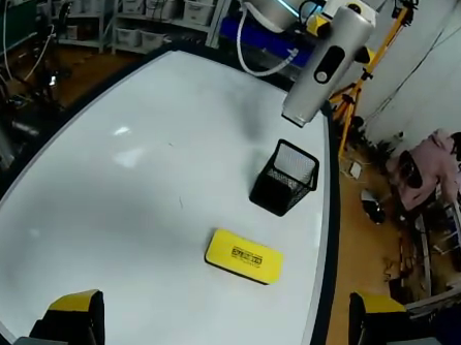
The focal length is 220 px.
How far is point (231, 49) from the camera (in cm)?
162.1
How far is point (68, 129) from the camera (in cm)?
34.8
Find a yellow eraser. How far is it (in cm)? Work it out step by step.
Position in the image: (234, 253)
Edge pixels: (209, 243), (279, 272)
Apparent span = √((279 − 209)² + (272 − 243)²) = 76 px
True span ≈ 11.1 cm
Depth = focal length × true span ÷ apparent span = 220 × 11.1 ÷ 76 = 32.1 cm
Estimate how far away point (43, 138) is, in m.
0.321
